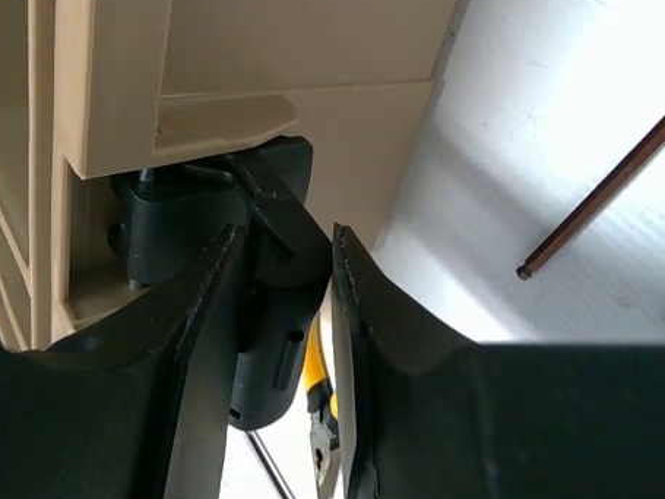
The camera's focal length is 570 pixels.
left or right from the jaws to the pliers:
right
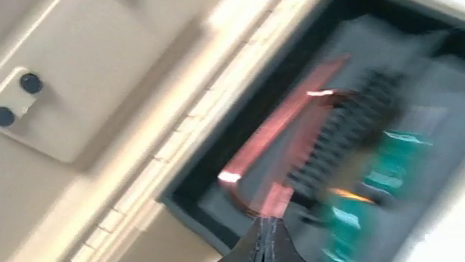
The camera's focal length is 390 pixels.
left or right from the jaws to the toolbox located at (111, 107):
left
